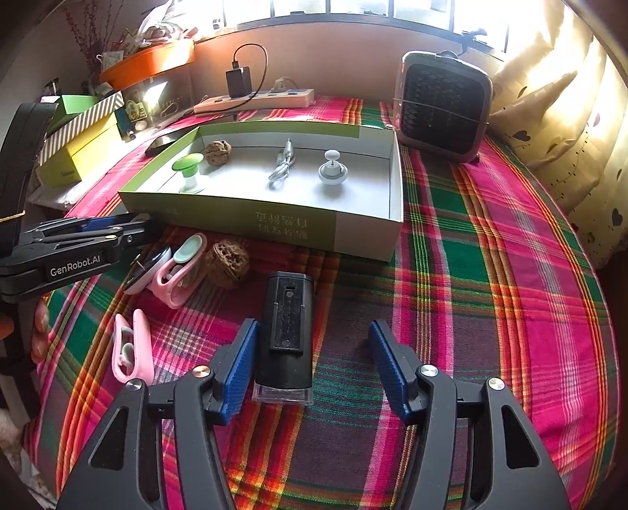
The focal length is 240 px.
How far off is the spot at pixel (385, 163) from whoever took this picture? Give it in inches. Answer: roughly 9.0 inches
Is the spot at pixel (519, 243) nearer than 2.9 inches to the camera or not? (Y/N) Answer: N
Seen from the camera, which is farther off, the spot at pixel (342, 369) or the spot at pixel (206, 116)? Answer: the spot at pixel (206, 116)
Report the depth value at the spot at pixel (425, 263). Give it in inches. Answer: roughly 6.0 inches
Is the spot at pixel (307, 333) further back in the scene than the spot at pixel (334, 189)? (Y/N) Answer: N
